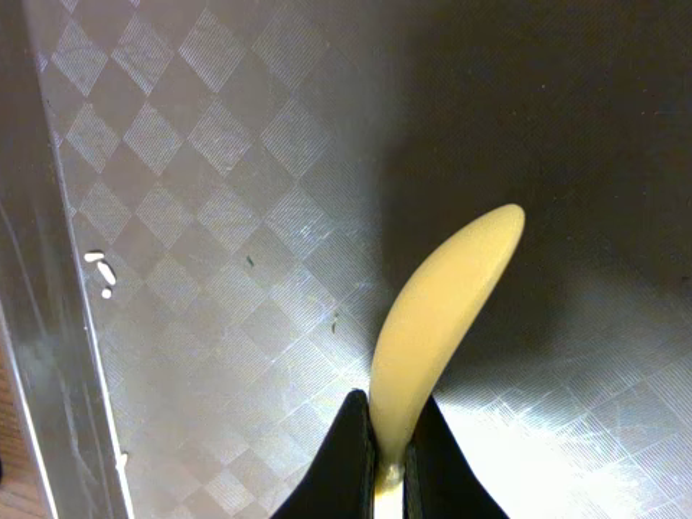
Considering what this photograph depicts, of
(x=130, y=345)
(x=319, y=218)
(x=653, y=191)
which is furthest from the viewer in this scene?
(x=130, y=345)

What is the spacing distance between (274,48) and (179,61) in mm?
23

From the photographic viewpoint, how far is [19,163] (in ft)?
0.40

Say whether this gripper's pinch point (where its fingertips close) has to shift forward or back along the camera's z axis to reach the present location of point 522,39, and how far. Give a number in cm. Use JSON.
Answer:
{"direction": "back", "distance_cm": 1.8}

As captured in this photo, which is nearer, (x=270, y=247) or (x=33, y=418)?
(x=270, y=247)

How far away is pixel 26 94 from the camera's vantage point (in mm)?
117

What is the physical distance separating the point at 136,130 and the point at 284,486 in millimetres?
96

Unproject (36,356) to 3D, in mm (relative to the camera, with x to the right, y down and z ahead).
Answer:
(-88, 28, 139)

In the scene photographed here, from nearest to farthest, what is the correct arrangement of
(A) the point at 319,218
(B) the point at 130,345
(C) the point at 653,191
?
(C) the point at 653,191
(A) the point at 319,218
(B) the point at 130,345

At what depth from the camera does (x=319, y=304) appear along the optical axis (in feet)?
0.34

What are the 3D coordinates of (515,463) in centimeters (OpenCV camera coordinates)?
(3.7, 4.4, 9.8)

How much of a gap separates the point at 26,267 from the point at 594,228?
140 mm

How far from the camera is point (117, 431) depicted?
0.14 meters

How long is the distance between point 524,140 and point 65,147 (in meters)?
0.11

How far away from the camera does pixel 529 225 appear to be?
0.276 ft

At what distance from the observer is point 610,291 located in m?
0.08

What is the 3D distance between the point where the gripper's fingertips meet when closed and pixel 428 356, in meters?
0.02

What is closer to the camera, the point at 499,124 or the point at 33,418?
the point at 499,124

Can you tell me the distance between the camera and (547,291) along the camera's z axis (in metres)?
0.09

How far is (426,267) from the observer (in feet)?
0.28

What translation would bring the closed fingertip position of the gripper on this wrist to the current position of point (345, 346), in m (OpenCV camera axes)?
(-0.006, -0.015, 0.011)

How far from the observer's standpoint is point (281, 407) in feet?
0.39

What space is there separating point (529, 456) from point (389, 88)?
3.17 inches

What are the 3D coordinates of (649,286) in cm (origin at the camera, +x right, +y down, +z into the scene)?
(5.4, 0.5, 8.0)

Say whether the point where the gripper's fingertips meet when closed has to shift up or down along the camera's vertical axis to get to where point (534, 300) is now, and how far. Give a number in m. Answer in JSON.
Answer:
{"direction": "up", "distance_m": 0.026}

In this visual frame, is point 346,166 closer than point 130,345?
Yes

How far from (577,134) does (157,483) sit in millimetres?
146
